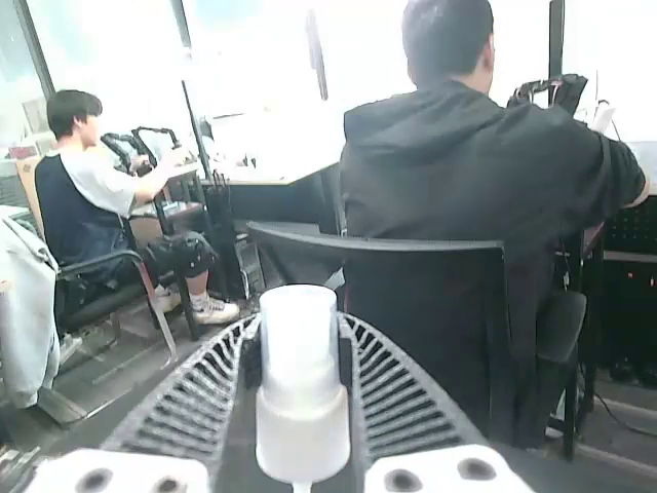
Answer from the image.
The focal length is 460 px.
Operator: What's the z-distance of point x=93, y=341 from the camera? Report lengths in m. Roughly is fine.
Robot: About 2.3 m.
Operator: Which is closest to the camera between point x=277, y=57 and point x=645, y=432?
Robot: Point x=645, y=432.
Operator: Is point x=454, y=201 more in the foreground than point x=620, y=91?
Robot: Yes.
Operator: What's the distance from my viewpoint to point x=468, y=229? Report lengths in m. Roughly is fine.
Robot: About 0.7 m.
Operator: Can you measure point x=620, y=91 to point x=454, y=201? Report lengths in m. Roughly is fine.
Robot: About 1.2 m.
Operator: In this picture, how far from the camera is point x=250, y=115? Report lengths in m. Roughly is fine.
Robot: About 2.6 m.
